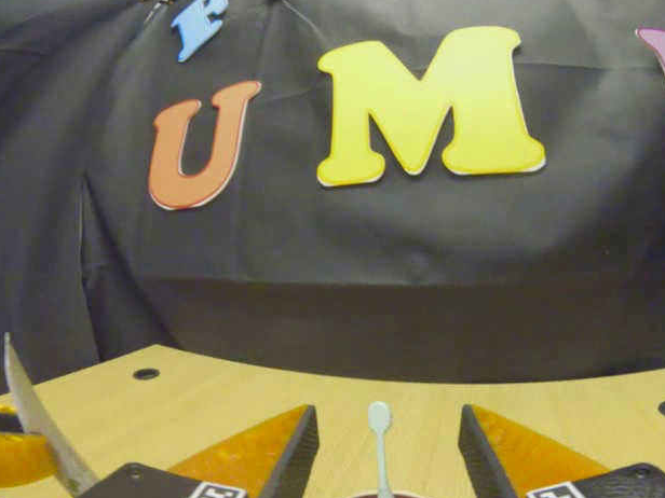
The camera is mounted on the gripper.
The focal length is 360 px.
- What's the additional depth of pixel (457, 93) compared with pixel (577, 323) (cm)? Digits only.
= 6.9
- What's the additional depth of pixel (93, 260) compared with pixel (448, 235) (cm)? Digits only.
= 21.5
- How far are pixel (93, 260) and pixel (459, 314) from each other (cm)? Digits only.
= 79.3
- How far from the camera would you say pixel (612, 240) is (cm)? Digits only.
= 39.7
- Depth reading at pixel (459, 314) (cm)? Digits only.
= 48.4
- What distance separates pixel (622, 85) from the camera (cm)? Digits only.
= 37.2
